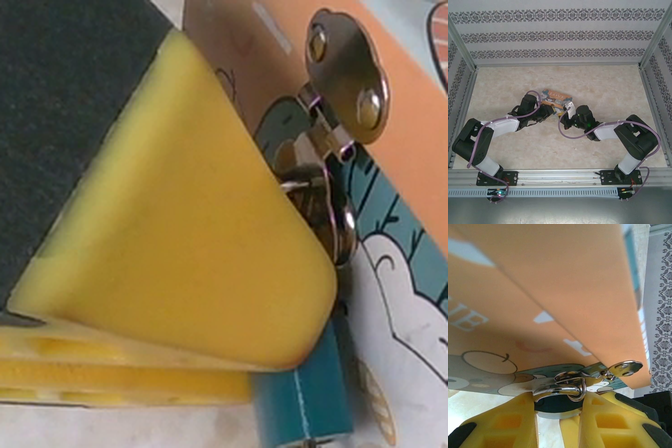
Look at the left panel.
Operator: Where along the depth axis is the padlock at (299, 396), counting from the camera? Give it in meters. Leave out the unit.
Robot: 0.094
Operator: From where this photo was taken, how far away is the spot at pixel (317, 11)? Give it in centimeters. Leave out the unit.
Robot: 9.8
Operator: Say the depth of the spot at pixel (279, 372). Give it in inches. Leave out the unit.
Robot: 3.8
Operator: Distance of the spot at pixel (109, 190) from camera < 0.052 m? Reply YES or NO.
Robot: NO
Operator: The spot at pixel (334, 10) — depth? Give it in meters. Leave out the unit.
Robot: 0.094
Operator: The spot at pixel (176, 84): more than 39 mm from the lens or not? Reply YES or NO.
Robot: YES
